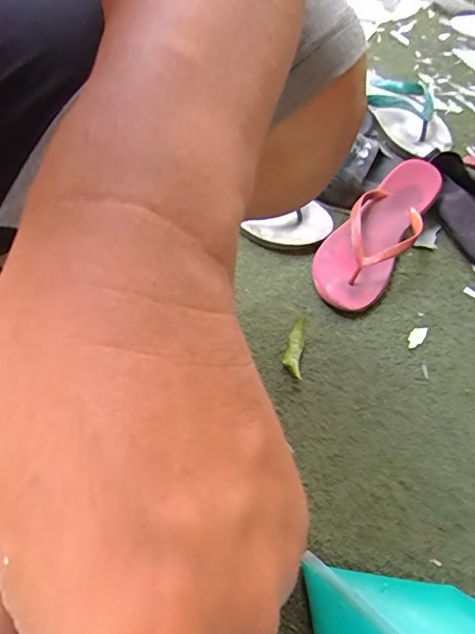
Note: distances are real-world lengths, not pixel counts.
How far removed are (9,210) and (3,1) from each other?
4.84 inches

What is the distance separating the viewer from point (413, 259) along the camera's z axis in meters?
0.652

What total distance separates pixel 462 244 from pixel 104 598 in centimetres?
70.9

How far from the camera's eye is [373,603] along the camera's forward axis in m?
0.368

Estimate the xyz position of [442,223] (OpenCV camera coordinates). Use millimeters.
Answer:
(285, -127, 692)

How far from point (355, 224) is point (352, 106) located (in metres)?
0.337

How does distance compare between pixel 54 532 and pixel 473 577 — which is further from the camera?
pixel 473 577

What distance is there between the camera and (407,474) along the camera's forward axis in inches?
19.05

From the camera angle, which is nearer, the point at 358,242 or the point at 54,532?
the point at 54,532

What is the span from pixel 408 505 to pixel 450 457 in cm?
7.5

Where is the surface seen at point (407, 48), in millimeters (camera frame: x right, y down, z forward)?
(366, -580, 1114)

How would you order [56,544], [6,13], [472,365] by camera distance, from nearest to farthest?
[56,544]
[6,13]
[472,365]

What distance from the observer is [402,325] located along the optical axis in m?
0.589

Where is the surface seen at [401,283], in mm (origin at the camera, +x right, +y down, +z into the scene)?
(212, -40, 630)

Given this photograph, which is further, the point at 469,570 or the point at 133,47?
the point at 469,570

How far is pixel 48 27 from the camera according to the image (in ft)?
0.901

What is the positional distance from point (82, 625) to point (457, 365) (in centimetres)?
57.9

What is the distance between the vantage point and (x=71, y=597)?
0.060 meters

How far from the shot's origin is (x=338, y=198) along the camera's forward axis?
68.7cm

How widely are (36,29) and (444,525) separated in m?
0.531

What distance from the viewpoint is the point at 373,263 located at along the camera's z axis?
58.7 cm

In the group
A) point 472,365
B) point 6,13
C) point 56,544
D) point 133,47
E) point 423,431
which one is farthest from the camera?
point 472,365

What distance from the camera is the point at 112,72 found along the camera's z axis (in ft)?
0.374
